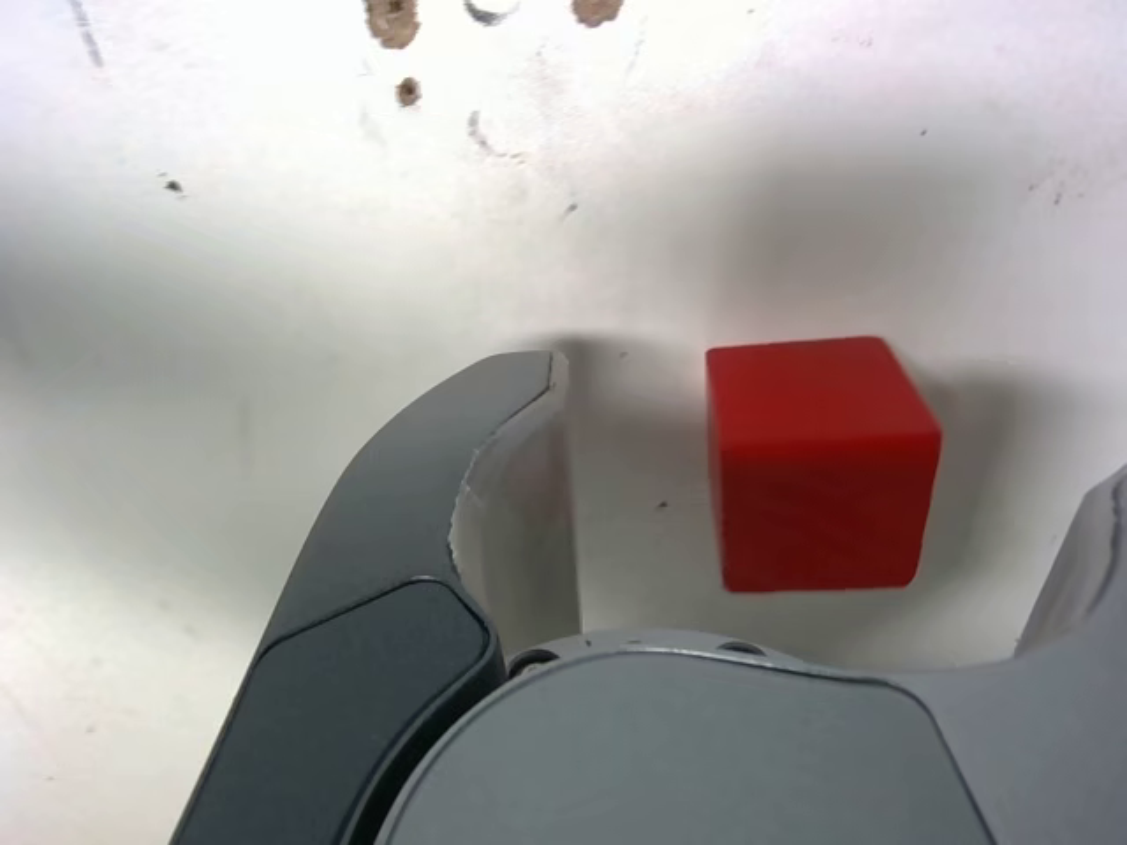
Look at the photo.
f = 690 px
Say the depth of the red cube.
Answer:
Approximately 126 millimetres.
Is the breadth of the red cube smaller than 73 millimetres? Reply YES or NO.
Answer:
YES
